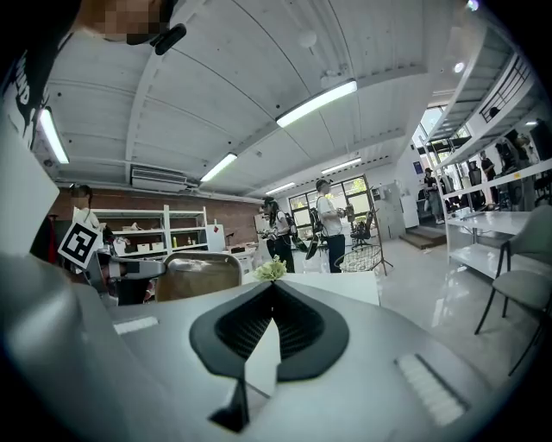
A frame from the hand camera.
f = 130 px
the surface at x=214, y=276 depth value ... 21.7 centimetres
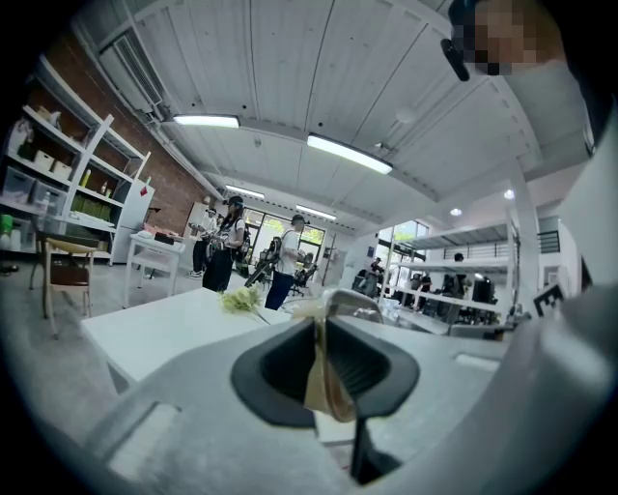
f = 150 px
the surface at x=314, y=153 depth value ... 224.1 centimetres
